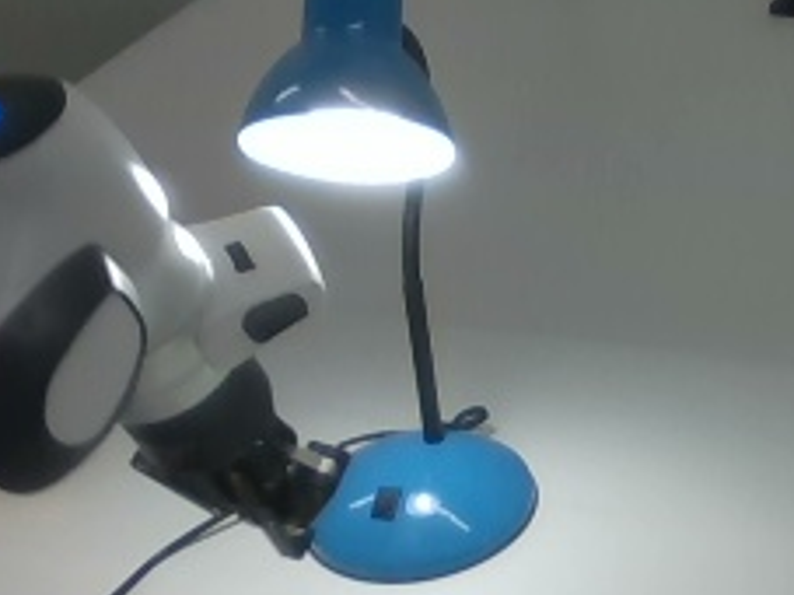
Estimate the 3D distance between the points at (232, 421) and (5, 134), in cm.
21.2
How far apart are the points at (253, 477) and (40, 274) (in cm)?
23.4
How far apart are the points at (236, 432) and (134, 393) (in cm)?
7.0
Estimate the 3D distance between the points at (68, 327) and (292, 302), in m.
0.15
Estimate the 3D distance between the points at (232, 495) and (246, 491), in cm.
2.0
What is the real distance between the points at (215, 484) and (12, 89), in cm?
27.5
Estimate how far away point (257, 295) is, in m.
1.00
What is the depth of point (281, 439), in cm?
108.8
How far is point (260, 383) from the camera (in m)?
1.07
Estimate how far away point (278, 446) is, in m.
1.09
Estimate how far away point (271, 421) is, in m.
1.07
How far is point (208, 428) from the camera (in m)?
1.04
